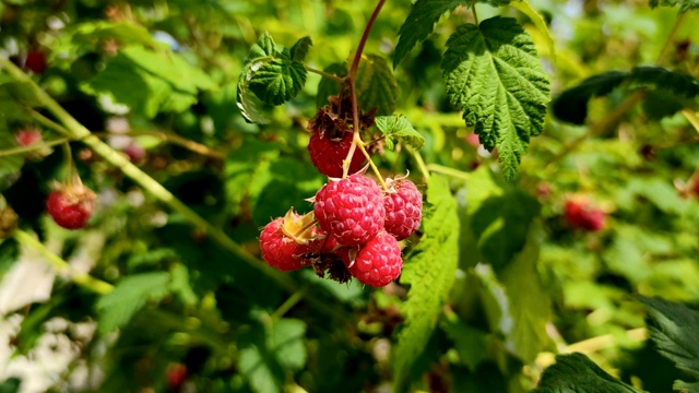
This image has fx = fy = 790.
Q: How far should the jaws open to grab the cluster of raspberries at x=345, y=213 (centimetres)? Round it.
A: 4
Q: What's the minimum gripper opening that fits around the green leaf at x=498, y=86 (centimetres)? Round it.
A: 3
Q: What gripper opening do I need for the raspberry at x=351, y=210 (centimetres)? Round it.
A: 2
